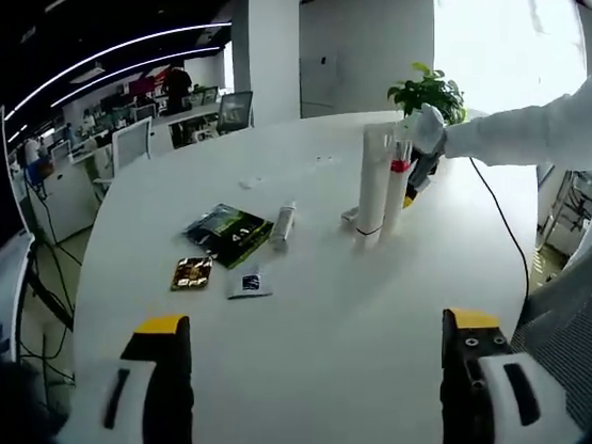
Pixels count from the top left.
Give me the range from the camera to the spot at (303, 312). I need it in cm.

26 centimetres.

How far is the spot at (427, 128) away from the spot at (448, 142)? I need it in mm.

60 millimetres.

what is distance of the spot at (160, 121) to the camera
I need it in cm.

207 centimetres.

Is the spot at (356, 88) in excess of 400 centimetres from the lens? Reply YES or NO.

NO.

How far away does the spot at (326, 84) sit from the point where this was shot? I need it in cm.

295 centimetres.

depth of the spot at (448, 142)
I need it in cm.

31 centimetres.

